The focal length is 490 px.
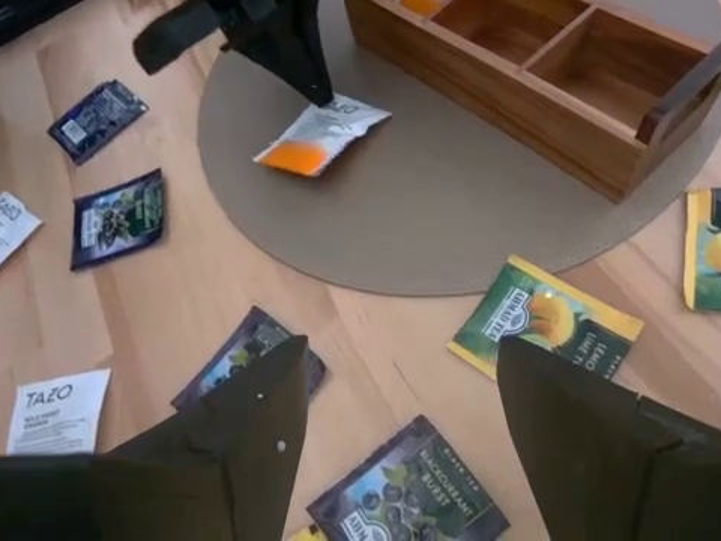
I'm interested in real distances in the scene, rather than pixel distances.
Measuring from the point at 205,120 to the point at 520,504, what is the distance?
0.34m

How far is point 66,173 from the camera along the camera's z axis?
1.313ft

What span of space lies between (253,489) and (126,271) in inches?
12.32

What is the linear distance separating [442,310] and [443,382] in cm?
4.1

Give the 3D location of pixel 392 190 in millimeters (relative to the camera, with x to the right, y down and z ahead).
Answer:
(21, -52, 319)

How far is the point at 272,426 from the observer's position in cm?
7.4

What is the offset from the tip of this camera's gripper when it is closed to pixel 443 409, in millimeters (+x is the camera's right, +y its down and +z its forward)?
(32, 53, 144)

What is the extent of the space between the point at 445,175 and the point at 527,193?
0.174 feet

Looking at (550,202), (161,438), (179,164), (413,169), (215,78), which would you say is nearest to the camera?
(161,438)

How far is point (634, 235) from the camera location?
10.61 inches

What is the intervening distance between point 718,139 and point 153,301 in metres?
0.36

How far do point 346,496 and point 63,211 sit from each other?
309 millimetres

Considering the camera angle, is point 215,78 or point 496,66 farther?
point 215,78

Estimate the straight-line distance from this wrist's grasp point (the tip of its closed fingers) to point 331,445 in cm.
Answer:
16.8

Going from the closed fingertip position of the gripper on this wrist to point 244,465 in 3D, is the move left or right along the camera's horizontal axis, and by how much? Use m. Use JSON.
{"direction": "left", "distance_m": 0.027}

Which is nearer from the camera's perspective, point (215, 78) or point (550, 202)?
point (550, 202)

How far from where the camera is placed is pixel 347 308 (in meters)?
0.29

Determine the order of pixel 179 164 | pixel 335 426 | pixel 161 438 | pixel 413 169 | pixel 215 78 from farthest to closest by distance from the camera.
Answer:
pixel 215 78 → pixel 179 164 → pixel 413 169 → pixel 335 426 → pixel 161 438

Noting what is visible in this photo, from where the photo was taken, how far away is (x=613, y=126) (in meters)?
0.24

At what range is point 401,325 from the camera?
0.911 feet

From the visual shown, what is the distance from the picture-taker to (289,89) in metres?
0.38

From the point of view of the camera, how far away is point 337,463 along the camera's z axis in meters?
0.25

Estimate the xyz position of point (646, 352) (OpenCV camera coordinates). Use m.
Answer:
(0.144, 0.041, 0.242)

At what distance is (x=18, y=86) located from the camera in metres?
0.47

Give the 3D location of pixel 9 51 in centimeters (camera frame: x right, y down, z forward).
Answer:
(-36.4, -22.7, 50.6)

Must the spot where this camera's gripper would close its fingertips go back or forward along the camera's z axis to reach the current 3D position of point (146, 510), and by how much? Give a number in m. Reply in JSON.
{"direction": "back", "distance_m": 0.069}

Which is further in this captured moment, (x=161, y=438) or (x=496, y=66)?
(x=496, y=66)
